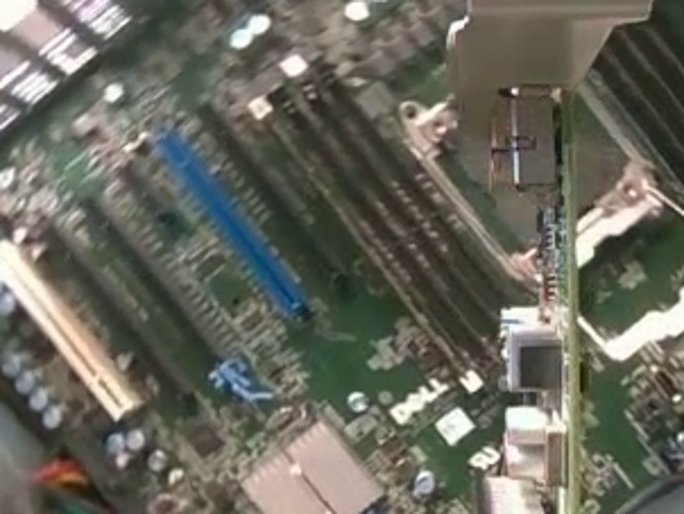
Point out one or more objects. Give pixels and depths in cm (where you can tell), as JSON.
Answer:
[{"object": "motherboard", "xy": [325, 331], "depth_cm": 38.2}, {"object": "gpu", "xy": [533, 401]}]

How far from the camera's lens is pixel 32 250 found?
1.285 feet

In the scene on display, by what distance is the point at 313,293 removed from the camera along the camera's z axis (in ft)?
1.259

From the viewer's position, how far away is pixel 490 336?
0.369m

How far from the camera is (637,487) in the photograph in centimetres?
35.9

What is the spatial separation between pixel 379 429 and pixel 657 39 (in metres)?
0.202

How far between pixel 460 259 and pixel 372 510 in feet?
0.366

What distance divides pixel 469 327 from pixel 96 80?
7.42 inches

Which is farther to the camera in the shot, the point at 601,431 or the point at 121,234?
the point at 121,234

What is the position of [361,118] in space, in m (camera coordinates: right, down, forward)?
(0.009, -0.057, 0.385)

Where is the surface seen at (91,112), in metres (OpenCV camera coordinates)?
(-0.103, -0.059, 0.403)

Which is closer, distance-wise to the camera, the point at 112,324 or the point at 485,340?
the point at 485,340

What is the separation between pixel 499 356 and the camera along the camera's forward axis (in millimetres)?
367

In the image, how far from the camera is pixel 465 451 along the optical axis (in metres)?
0.370

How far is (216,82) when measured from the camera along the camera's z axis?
39.7 cm

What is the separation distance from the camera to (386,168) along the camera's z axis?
1.253 ft

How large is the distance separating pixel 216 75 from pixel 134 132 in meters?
0.042
